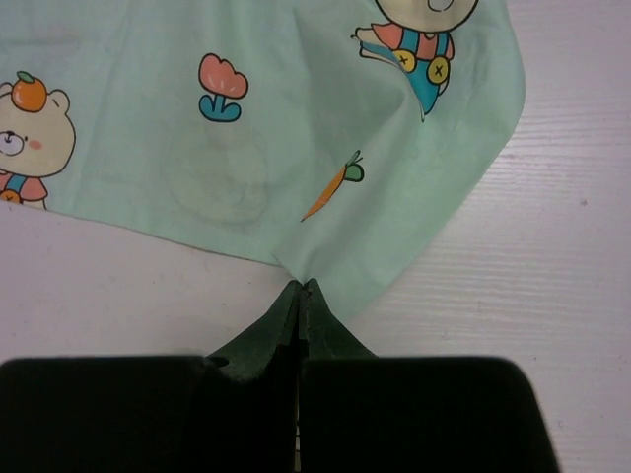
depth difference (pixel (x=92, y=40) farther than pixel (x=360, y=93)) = 3.3 centimetres
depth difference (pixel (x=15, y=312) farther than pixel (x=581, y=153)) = 4.6 centimetres
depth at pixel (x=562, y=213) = 20.9 centimetres
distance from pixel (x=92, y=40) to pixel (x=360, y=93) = 18.0 centimetres
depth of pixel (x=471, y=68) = 21.1 centimetres
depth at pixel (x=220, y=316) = 23.5 centimetres
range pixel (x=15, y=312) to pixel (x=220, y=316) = 14.3 centimetres
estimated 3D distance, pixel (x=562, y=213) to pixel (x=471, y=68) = 9.3 centimetres
